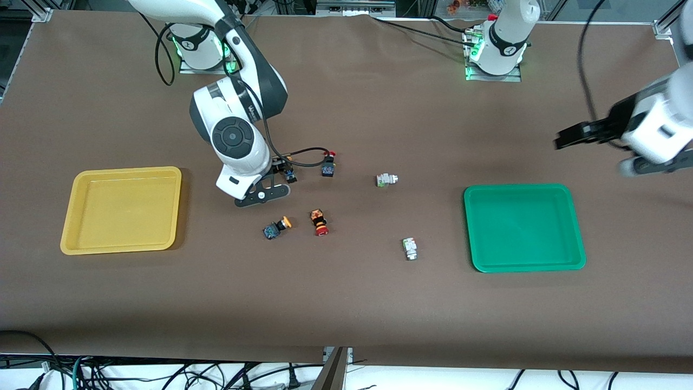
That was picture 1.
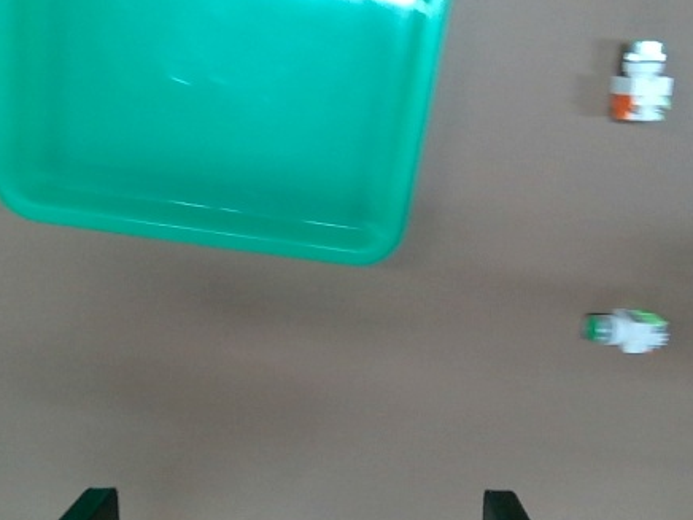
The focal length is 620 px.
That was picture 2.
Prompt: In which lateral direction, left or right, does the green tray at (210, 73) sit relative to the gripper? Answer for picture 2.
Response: left

